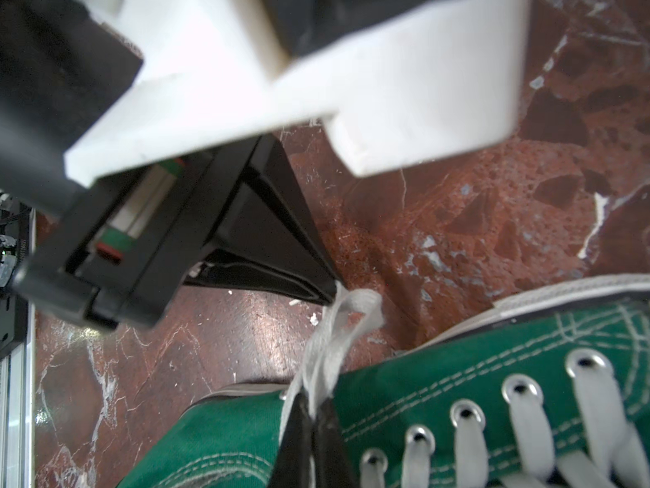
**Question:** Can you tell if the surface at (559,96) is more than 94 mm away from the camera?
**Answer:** yes

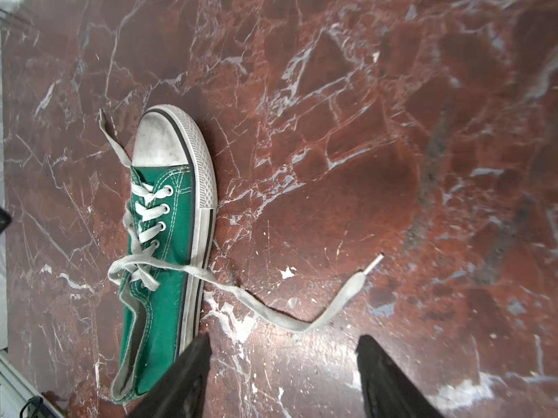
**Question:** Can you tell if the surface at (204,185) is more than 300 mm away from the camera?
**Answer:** no

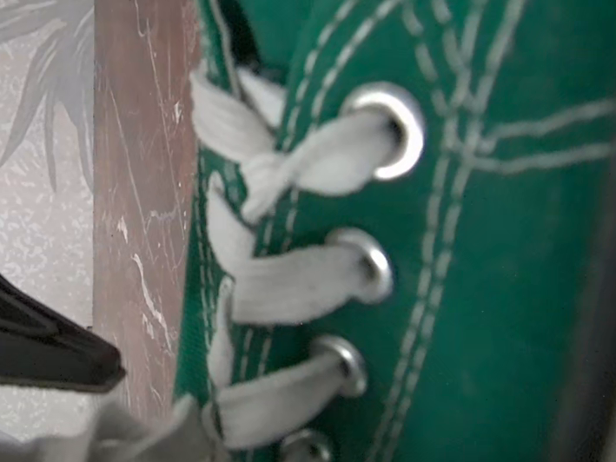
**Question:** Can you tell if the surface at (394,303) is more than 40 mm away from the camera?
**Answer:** yes

